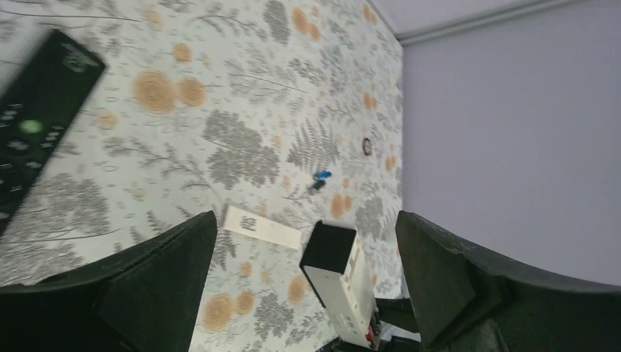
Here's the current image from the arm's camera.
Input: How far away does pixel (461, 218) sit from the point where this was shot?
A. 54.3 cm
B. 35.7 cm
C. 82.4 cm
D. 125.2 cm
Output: C
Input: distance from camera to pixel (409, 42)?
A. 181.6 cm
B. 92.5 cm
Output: B
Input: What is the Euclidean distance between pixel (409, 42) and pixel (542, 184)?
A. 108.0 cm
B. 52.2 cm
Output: B
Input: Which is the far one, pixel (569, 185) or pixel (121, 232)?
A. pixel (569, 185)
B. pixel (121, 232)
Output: A
